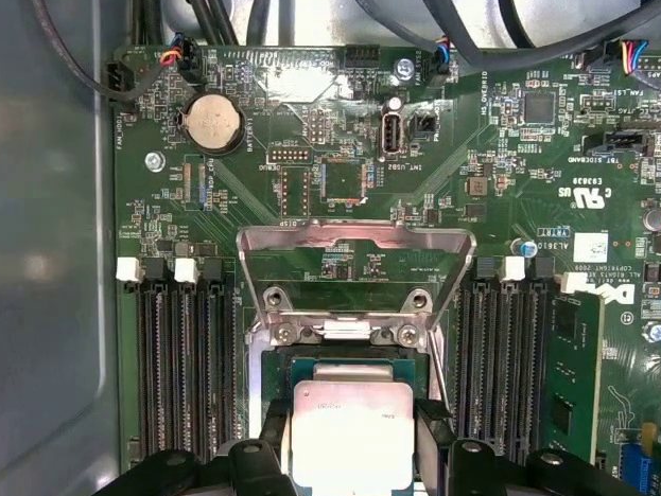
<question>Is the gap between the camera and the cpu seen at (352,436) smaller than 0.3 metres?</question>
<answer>yes</answer>
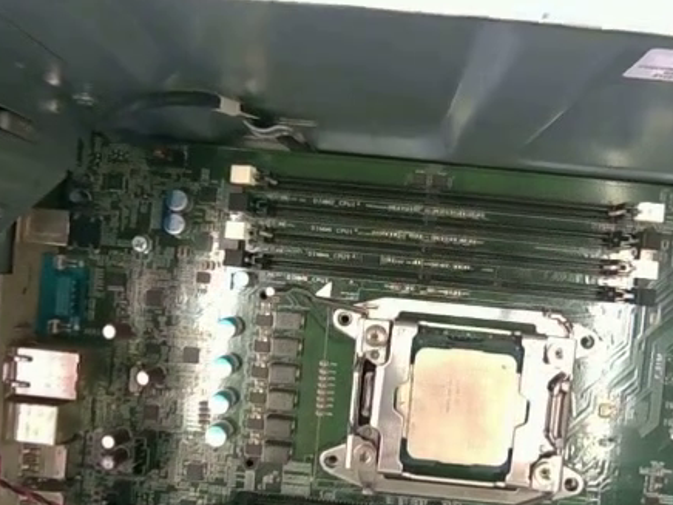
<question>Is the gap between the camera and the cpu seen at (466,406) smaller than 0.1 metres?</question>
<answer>no</answer>
